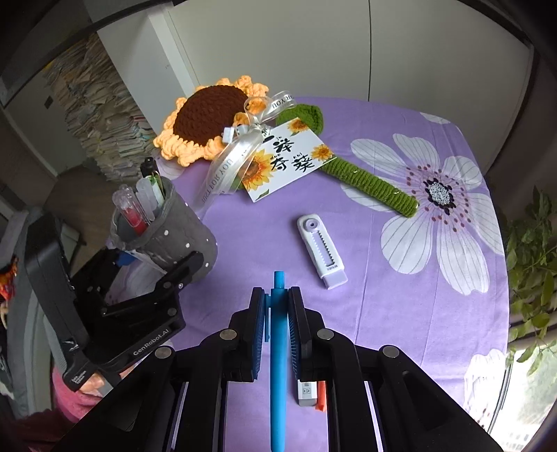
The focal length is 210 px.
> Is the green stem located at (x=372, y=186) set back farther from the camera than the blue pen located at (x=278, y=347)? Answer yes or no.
Yes
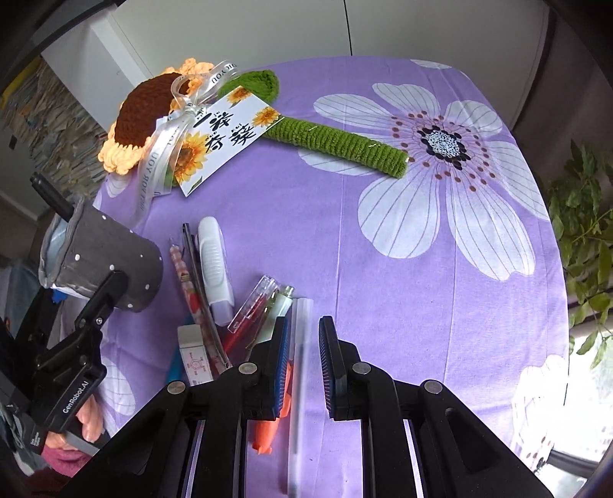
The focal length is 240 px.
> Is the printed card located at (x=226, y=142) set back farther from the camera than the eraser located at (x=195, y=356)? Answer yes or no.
Yes
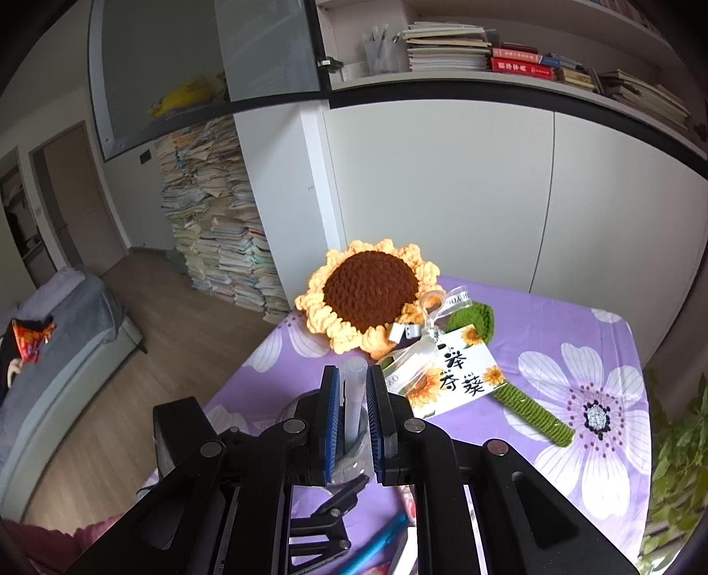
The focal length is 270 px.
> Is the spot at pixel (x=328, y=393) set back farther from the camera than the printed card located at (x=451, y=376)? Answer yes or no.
No
